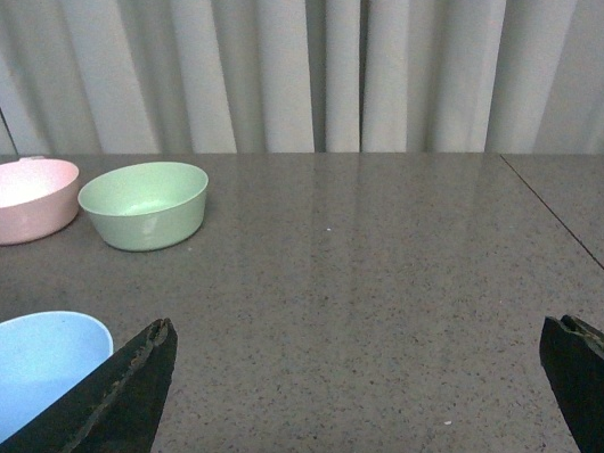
Question: please estimate depth for the spot at pixel column 244, row 29
Answer: 22.4 inches

Question: Please verify whether the lens is less than 30 inches from the spot at pixel column 223, row 248.
Answer: yes

Question: I'd like the distance from the camera to the pale curtain at column 343, row 50.
Answer: 21.9 inches

